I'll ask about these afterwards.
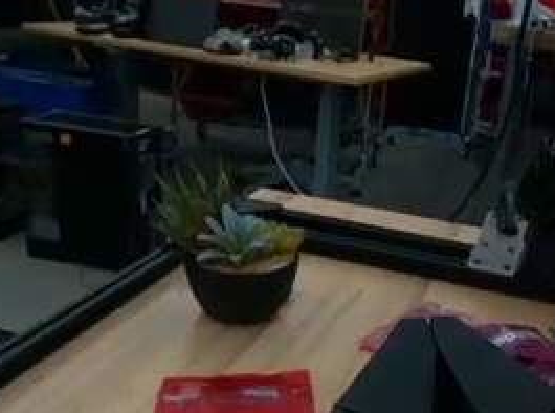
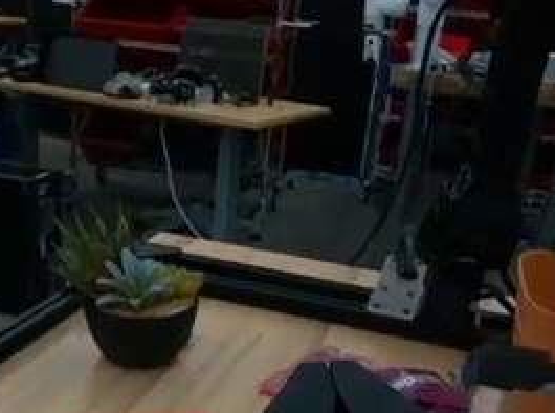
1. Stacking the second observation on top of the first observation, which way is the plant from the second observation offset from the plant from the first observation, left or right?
left
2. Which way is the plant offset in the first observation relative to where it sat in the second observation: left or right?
right
